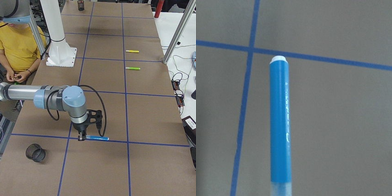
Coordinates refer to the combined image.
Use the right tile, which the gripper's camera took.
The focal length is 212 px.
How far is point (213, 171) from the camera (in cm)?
38.9
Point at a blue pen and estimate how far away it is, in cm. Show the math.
Position in the image: (280, 132)
Edge pixels: (270, 138), (290, 137)
Span in pixels = sqrt((290 - 270)**2 + (138 - 137)**2) = 20 px
Real span ~ 1.5 cm
Distance from the camera = focal length * real span / span in pixels = 212 * 1.5 / 20 = 15.9 cm
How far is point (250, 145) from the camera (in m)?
0.400
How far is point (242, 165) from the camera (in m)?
0.396
